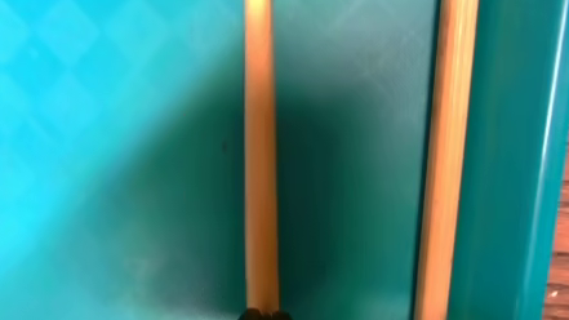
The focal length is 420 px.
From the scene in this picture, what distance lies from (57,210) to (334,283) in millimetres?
73

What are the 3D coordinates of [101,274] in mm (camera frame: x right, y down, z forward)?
(-48, 30, 105)

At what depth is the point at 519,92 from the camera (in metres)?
0.085

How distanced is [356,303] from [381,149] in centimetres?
3.8

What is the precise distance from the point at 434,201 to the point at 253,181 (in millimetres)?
41

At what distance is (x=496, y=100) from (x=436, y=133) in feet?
0.043

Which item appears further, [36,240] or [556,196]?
[36,240]

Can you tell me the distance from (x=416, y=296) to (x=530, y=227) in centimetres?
3.0

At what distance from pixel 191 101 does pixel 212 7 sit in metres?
0.022

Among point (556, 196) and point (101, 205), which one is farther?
point (101, 205)

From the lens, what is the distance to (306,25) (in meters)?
0.095

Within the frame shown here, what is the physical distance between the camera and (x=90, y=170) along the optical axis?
0.103 metres

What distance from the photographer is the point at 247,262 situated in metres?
0.100

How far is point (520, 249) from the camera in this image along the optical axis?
85 millimetres

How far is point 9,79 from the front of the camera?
10.2cm

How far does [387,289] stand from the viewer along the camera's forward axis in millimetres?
100

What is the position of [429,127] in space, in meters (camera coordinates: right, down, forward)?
(0.032, -0.007, 0.096)

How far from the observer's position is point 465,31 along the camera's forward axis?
0.089 meters

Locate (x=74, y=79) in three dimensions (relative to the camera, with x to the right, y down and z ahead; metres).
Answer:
(-0.051, -0.020, 0.101)

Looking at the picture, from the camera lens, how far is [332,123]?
0.097 metres
